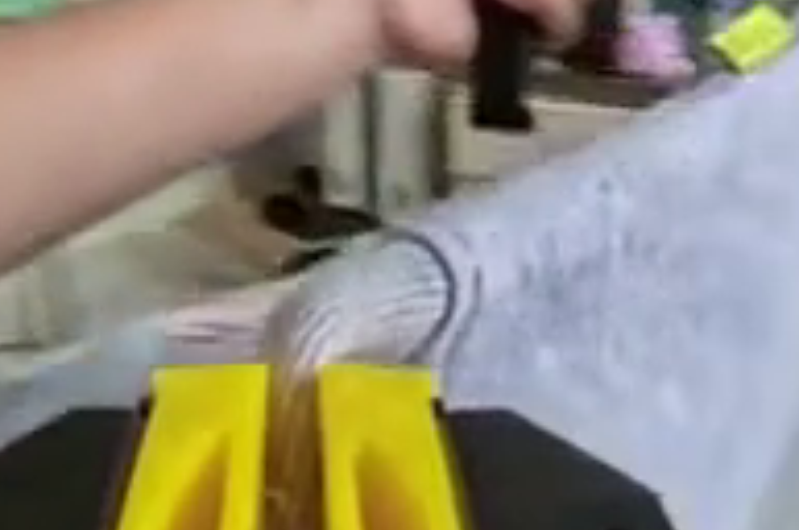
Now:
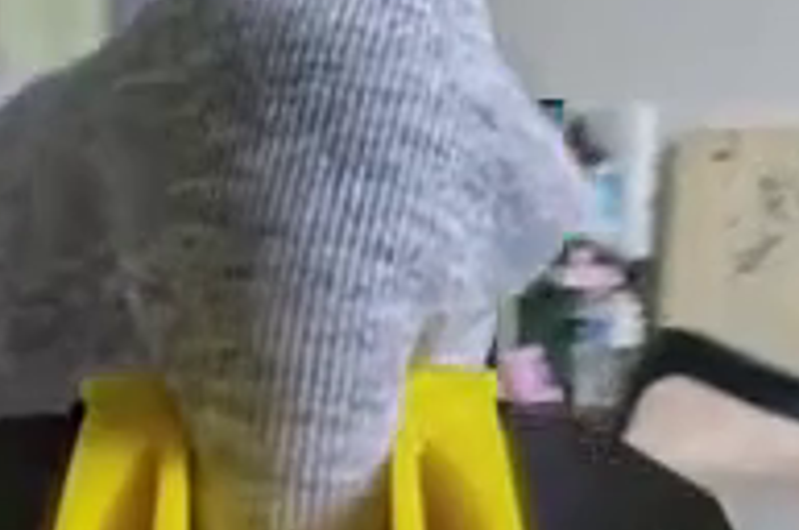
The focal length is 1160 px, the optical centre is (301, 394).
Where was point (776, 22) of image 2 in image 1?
out of view
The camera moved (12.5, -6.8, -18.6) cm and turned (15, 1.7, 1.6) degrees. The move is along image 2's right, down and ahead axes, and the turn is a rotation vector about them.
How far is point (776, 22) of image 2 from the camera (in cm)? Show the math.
Same point in image 1: out of view, so can't triangulate
Depth ≈ 239.7 cm
